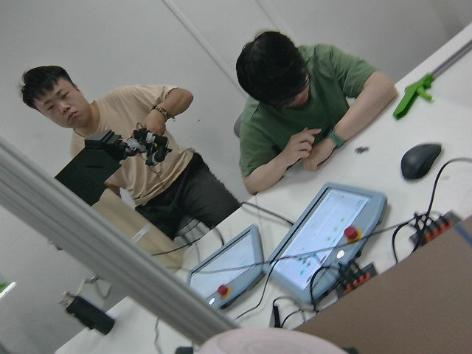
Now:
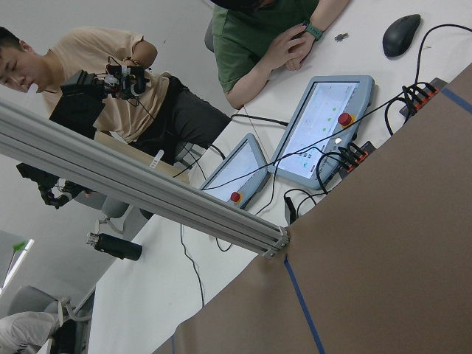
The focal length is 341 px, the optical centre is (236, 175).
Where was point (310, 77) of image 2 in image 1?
[325, 181]
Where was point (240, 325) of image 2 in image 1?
out of view
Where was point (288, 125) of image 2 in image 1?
[294, 225]
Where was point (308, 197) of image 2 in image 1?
[298, 310]
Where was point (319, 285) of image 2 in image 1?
out of view
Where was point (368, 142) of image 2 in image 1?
[371, 265]
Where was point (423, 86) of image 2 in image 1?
[436, 217]
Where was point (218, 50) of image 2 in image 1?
[243, 136]
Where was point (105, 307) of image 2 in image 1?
out of view
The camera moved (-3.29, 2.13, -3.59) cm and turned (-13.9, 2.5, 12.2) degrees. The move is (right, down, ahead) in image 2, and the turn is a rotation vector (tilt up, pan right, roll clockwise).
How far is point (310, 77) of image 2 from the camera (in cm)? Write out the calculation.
In image 1: (325, 181)
Lens distortion: small
Without the rotation = (325, 181) rotated by (13.9, -2.5, -12.2) degrees = (302, 80)
Parallax in x = 302 - 310 = -8 px, too small to triangulate
Depth by eye ~ 102.0 cm
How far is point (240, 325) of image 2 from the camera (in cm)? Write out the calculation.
In image 1: out of view, so can't triangulate
Depth by eye ~ 68.9 cm
